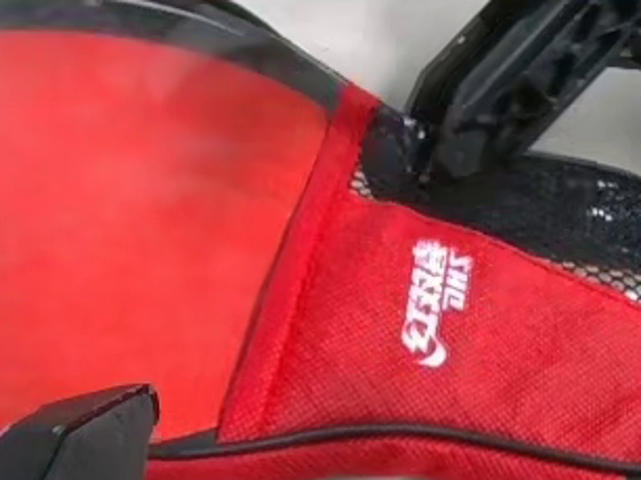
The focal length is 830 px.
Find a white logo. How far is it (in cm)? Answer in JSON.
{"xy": [438, 281], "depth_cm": 20.4}
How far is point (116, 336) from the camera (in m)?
0.19
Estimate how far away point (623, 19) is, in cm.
21.9
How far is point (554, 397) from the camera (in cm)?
19.8
